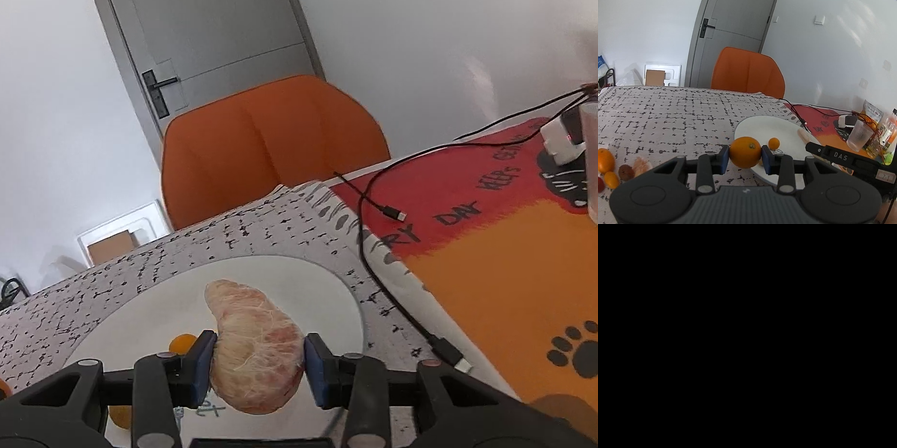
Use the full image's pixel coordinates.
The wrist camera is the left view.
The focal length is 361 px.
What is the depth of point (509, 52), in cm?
51.8
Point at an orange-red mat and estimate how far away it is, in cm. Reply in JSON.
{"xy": [518, 263], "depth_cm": 22.3}
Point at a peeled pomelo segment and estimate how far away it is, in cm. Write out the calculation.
Pixel: (254, 350)
Opposite edges: (214, 349), (304, 342)
Size in the image = √((304 - 214)² + (349 - 342)²) = 90 px
Physical size ≈ 3.1 cm
Depth = focal length · physical size / size in the image = 361 · 3.1 / 90 = 12.4 cm
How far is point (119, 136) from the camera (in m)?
1.539
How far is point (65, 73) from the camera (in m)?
1.359
